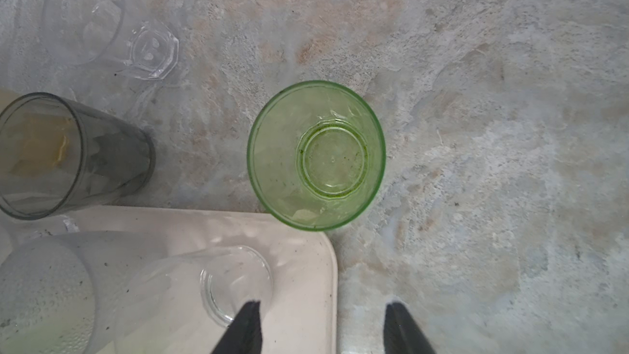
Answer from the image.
- Camera frame vertical offset sign from the gripper's centerline for the tray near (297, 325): down
- forward fingertip travel left to the tray: 9.1 cm
- the bright green smooth tumbler distance from lens: 25.1 cm
- the tray L/R of the jaws: left
- the bright green smooth tumbler horizontal offset from tool tip: left by 0.3 cm
